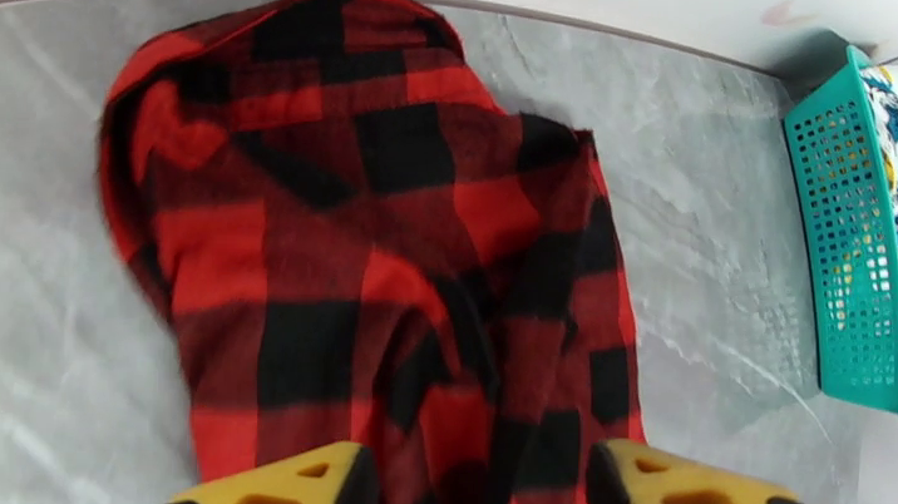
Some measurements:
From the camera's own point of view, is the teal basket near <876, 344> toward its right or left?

right

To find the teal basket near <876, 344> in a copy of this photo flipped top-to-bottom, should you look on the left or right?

right

